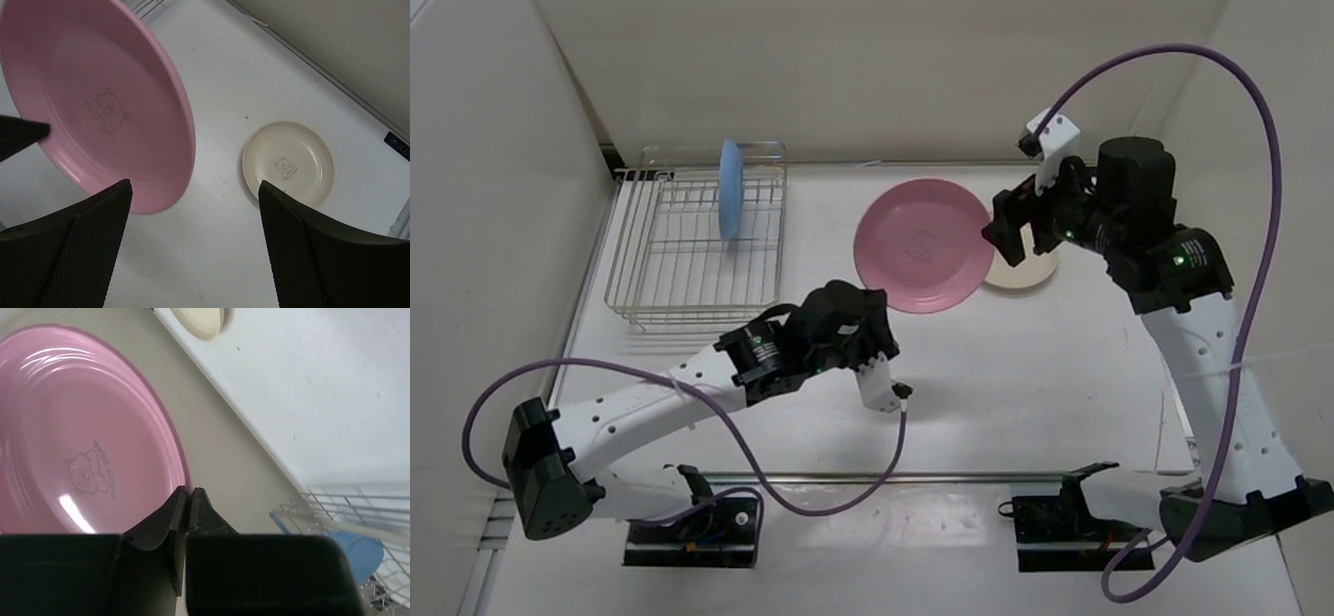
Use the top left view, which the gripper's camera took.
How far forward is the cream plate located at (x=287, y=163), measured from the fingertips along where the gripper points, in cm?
about 25.3 centimetres
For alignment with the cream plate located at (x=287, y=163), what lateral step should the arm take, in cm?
right by 18.4 centimetres
